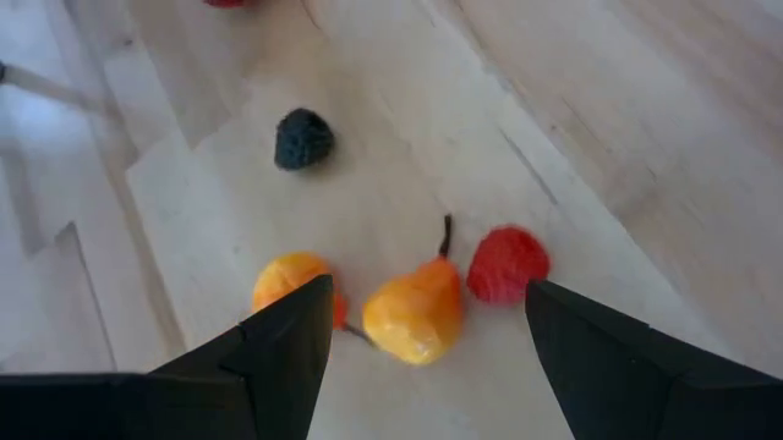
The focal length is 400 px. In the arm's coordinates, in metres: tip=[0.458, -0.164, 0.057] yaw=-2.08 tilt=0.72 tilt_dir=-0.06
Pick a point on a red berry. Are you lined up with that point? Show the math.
Red berry: pixel (507, 262)
Spot straight below the gripper: (443, 297)
Error right in the image ~ 0.019 m
Error up in the image ~ 0.011 m
Image right, in the arm's axes = (cos(yaw), sin(yaw)) = (cos(-2.08), sin(-2.08)) = (-0.487, -0.873)
Image up, in the arm's axes = (-sin(yaw), cos(yaw)) = (0.873, -0.487)
Move = error right * image right + error up * image up = 0.019 * (-0.487, -0.873) + 0.011 * (0.873, -0.487) = (0.000, -0.022) m
Target = tip + move = (0.458, -0.164) + (0.000, -0.022) = (0.458, -0.186) m
Distance to move = sqrt(0.000**2 + (-0.022)**2) = 0.022 m
Lined up (within 0.02 m)? 0.022 >= 0.02, so no
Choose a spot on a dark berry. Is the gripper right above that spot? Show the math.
Dark berry: pixel (301, 138)
Spot straight below the gripper: (443, 297)
Error right in the image ~ -0.053 m
Error up in the image ~ 0.063 m
Image right, in the arm's axes = (cos(yaw), sin(yaw)) = (cos(-2.08), sin(-2.08)) = (-0.487, -0.873)
Image up, in the arm's axes = (-sin(yaw), cos(yaw)) = (0.873, -0.487)
Move = error right * image right + error up * image up = -0.053 * (-0.487, -0.873) + 0.063 * (0.873, -0.487) = (0.081, 0.016) m
Target = tip + move = (0.458, -0.164) + (0.081, 0.016) = (0.539, -0.148) m
Distance to move = sqrt(0.081**2 + 0.016**2) = 0.083 m
Lined up (within 0.02 m)? 0.083 >= 0.02, so no
